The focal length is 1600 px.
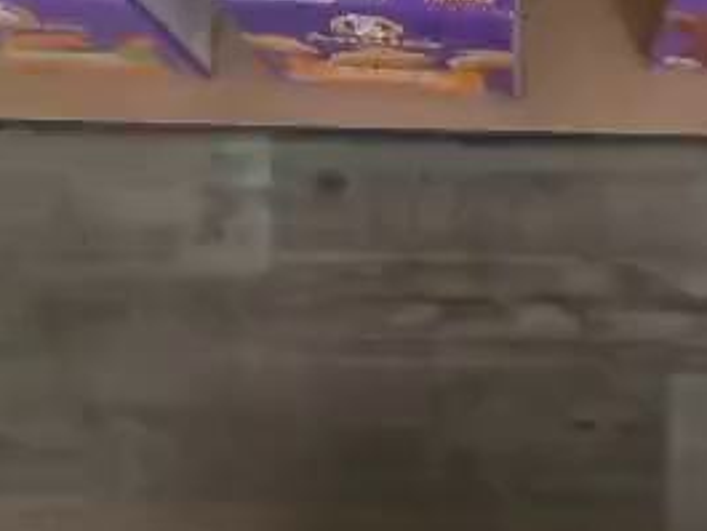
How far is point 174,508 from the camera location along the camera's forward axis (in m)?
1.014

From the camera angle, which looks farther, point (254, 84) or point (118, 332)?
point (118, 332)

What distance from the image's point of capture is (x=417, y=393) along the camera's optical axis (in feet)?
3.280

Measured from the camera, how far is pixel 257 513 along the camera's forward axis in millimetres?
1007

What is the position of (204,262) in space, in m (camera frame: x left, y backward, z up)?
(0.093, -1.022, 0.001)

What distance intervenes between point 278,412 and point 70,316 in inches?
5.67

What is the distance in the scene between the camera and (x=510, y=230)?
3.286 ft

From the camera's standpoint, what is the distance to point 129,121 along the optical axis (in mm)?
965

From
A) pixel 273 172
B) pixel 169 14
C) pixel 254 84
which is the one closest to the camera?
pixel 169 14

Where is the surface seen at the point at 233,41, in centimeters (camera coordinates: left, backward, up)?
(6.8, -95.0, 12.8)

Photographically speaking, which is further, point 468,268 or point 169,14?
point 468,268

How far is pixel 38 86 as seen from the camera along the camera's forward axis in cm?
96.8

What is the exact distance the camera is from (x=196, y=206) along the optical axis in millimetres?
1025

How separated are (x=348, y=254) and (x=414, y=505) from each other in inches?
6.39

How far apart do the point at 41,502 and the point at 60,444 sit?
3.9 centimetres

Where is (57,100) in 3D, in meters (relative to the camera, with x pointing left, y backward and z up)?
(0.171, -0.967, 0.095)

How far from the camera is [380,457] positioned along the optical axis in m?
1.000

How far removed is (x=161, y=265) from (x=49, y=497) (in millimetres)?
162

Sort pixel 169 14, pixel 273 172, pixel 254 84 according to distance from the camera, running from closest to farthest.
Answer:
pixel 169 14 < pixel 254 84 < pixel 273 172

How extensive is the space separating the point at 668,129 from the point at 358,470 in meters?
0.284

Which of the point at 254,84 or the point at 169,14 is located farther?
the point at 254,84

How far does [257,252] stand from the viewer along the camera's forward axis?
1.019 meters

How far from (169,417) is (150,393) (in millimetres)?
19
